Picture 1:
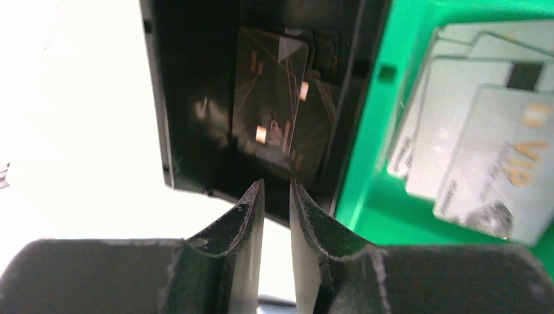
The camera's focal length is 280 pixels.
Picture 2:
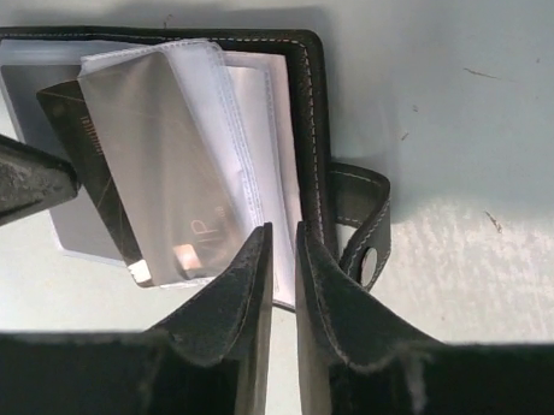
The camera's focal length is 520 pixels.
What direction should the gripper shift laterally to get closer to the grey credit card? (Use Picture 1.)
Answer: right
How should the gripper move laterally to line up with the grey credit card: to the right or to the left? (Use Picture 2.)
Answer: left
